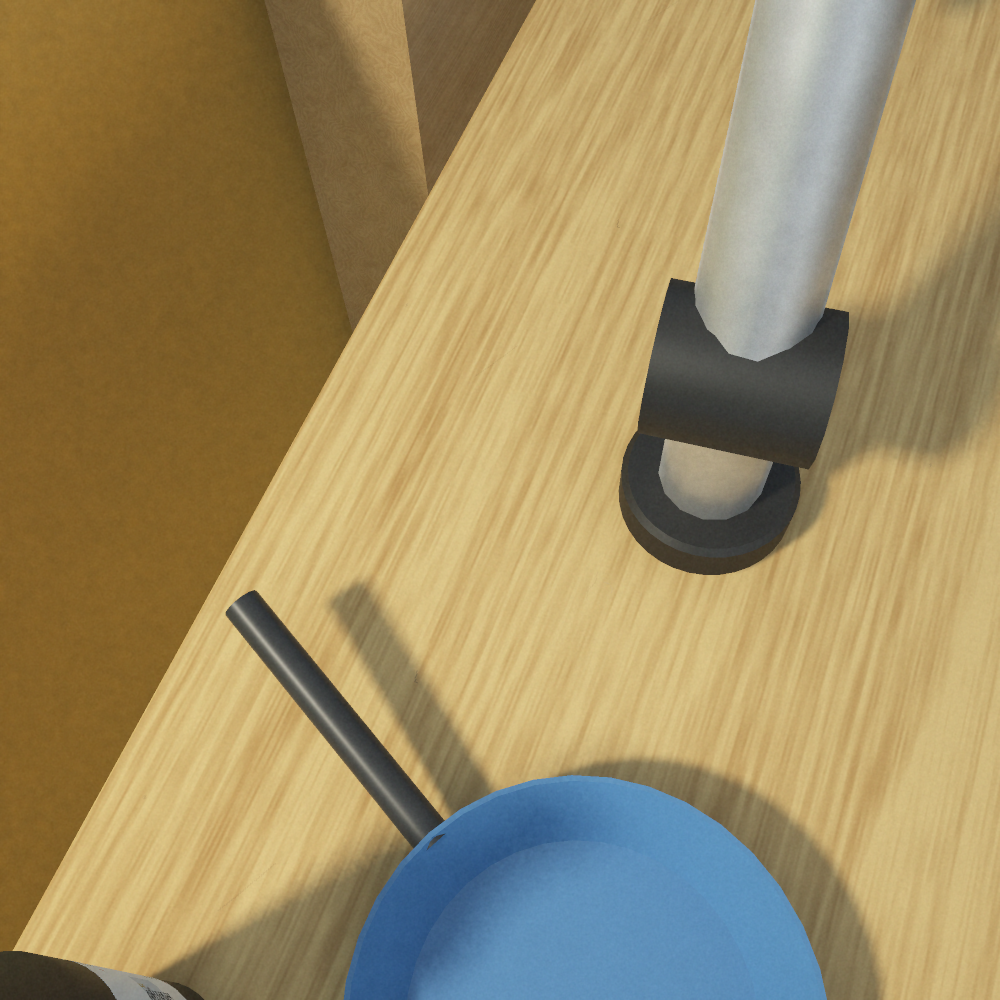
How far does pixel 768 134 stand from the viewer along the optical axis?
1.578ft

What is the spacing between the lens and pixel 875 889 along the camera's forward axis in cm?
60.3

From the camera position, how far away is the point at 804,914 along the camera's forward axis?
598 millimetres

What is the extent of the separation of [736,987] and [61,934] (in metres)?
0.370

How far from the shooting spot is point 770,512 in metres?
0.671

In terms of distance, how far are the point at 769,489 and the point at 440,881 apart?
0.997 ft

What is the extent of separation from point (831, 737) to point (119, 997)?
404mm

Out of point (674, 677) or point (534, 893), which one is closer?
point (534, 893)

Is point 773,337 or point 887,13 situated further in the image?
point 773,337

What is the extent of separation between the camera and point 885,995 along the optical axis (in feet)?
1.898

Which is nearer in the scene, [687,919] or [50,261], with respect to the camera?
[687,919]

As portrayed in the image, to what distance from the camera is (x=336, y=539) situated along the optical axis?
712 millimetres

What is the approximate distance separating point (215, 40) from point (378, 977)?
2.307ft

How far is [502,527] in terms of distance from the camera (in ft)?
2.334

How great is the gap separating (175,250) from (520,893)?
596 millimetres

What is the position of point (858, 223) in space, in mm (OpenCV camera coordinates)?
(267, -206, 815)

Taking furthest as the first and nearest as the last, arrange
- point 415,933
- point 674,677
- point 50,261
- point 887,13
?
point 50,261, point 674,677, point 415,933, point 887,13

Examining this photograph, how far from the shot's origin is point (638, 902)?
1.965 ft

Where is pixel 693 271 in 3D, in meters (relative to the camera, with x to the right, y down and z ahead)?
(0.141, -0.167, 0.800)

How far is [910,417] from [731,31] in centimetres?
38.7

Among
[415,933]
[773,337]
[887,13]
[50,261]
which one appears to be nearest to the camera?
[887,13]

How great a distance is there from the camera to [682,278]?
31.40 inches

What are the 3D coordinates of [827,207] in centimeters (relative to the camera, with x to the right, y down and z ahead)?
(14.8, -13.2, 49.5)
